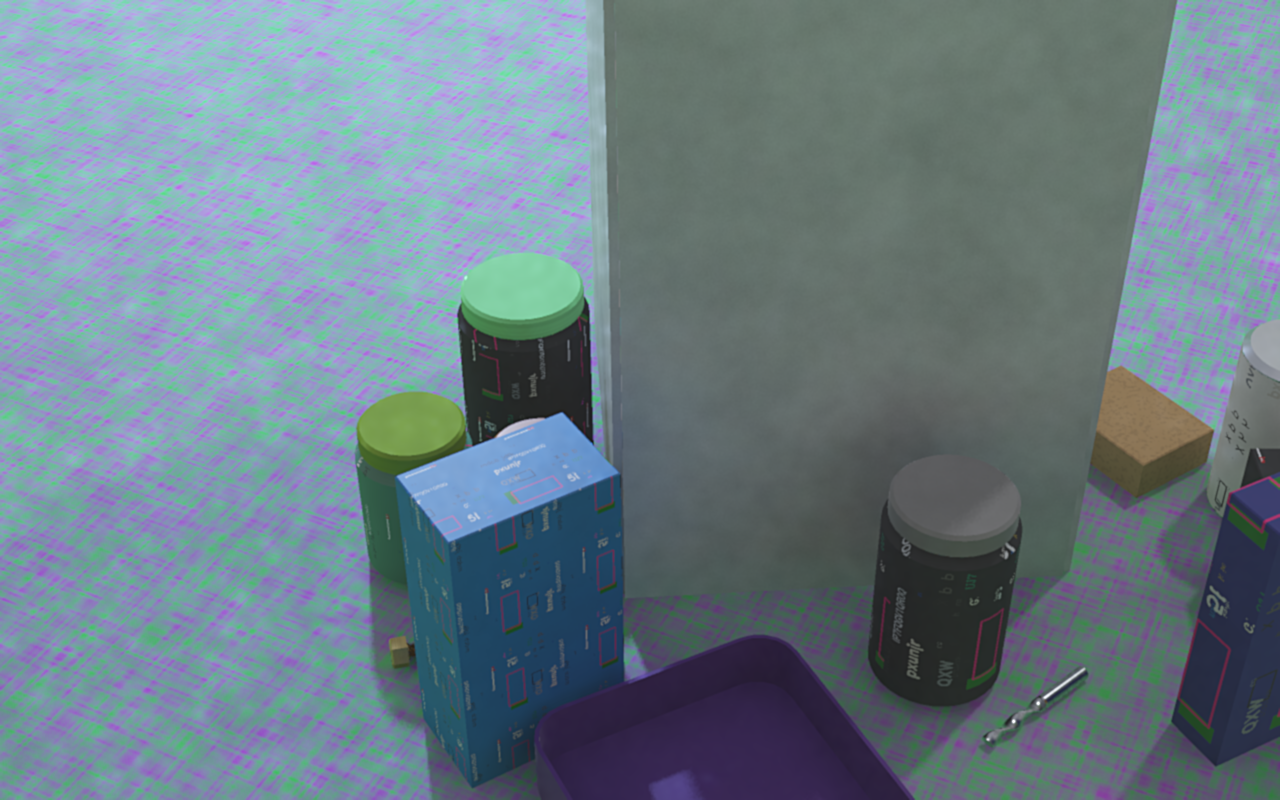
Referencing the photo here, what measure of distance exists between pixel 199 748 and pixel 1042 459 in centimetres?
49.3

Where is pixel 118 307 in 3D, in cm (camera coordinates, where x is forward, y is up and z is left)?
(132.2, 6.7, 37.5)

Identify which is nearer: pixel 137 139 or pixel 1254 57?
pixel 137 139

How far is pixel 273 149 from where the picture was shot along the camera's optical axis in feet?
4.90

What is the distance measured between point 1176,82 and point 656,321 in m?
0.79

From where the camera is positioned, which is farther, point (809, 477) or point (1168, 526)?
point (1168, 526)

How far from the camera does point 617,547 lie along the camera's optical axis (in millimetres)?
931

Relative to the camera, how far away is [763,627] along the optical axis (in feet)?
3.50

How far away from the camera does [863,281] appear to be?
95.5cm

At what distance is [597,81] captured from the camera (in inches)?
38.78

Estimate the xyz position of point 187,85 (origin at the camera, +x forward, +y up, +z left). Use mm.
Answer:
(1580, 270, 389)

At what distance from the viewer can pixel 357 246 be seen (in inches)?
54.40

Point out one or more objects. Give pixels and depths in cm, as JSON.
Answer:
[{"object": "box", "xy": [1145, 435], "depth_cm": 115.5}, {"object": "jar", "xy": [944, 580], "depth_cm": 95.0}]

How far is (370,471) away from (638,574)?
0.547 feet

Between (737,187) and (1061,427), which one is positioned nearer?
(737,187)

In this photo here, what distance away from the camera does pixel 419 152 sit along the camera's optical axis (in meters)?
1.49

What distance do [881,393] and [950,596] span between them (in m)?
0.12

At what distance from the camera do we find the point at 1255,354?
106.6 centimetres
